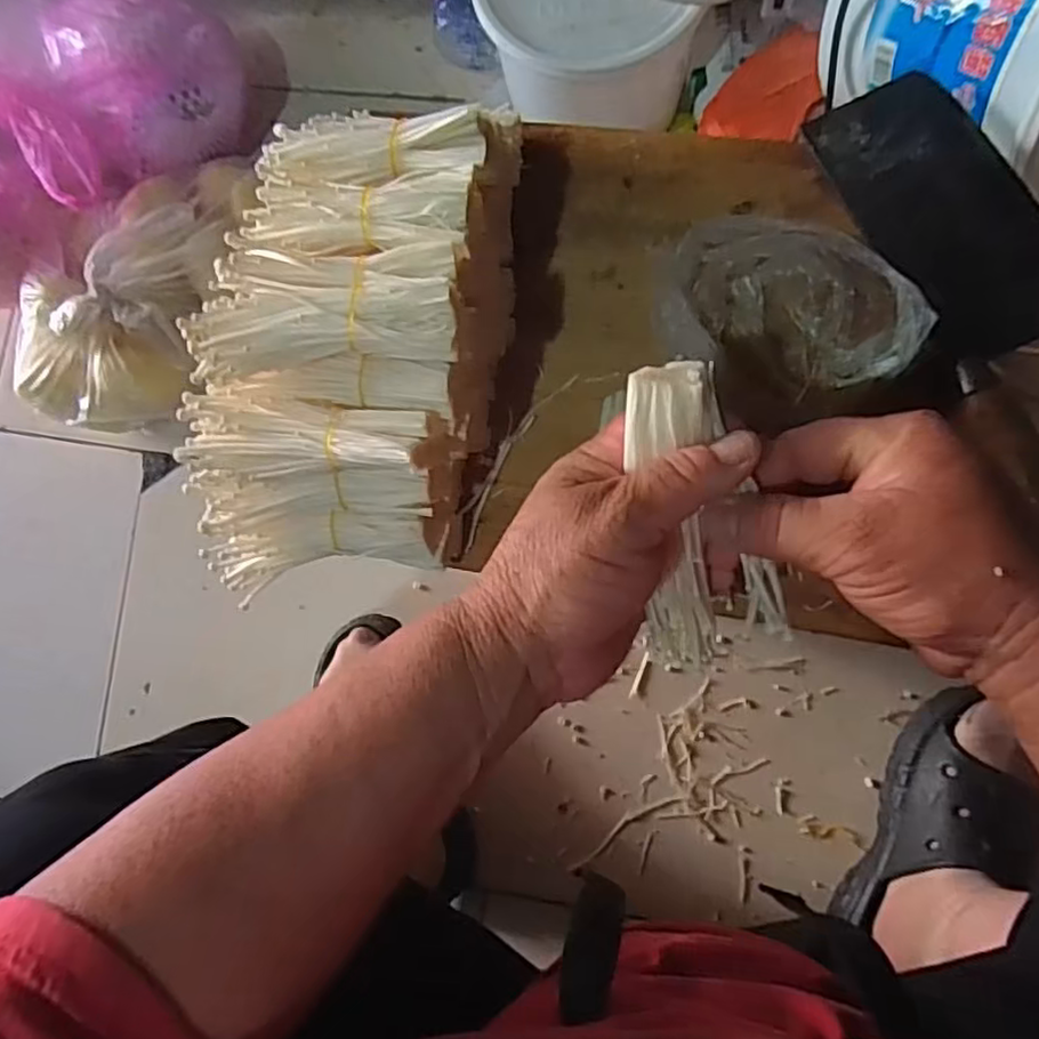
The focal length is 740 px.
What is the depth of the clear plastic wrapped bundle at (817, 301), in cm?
39.3
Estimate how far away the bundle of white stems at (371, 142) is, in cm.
35.4
